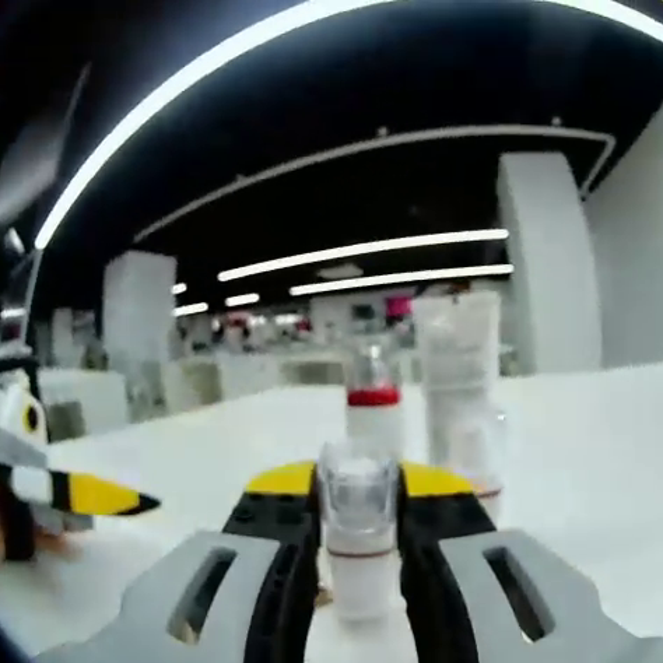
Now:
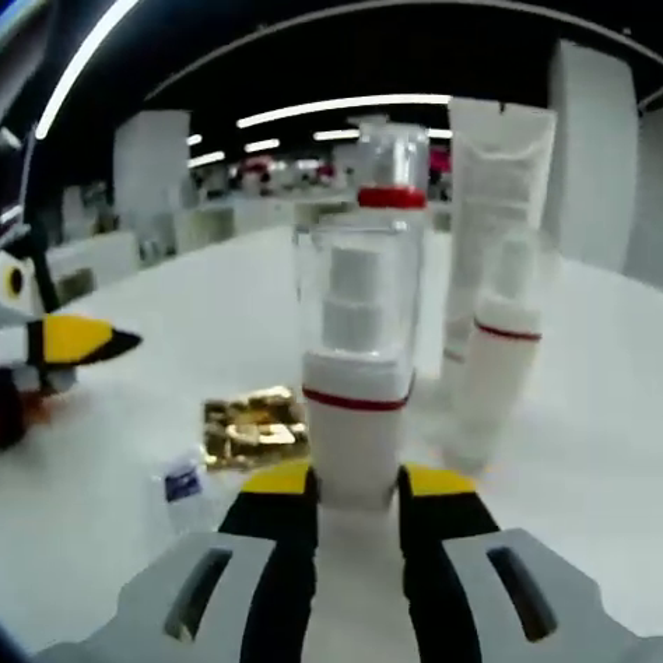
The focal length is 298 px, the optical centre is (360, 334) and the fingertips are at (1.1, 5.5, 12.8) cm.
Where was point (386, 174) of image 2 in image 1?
[367, 378]
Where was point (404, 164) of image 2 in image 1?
[381, 369]
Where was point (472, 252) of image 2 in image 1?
[442, 429]
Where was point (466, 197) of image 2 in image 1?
[432, 388]
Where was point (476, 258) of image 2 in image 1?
[445, 434]
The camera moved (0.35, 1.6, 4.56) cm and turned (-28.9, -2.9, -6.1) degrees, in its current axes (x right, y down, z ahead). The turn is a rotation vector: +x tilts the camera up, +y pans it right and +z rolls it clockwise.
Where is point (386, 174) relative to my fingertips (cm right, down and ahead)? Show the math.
Match in image 1: (367, 378)
Lens distortion: too large to triangulate
Depth by eye ≈ 14.3 cm
Right of the camera ≈ 1.4 cm
Down from the camera ≈ -8.6 cm
Offset = (right, down, depth) − fingertips = (1.4, -8.6, 14.3) − (1.1, 5.5, 12.8) = (0.3, -14.1, 1.5) cm
Would the fingertips close on that exact spot? no
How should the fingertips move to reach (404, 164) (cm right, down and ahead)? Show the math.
Match in image 1: (381, 369)
Lens distortion: too large to triangulate
Depth by eye ≈ 13.6 cm
Right of the camera ≈ 2.3 cm
Down from the camera ≈ -8.9 cm
Offset = (right, down, depth) − fingertips = (2.3, -8.9, 13.6) − (1.1, 5.5, 12.8) = (1.2, -14.4, 0.8) cm
Would the fingertips close on that exact spot? no
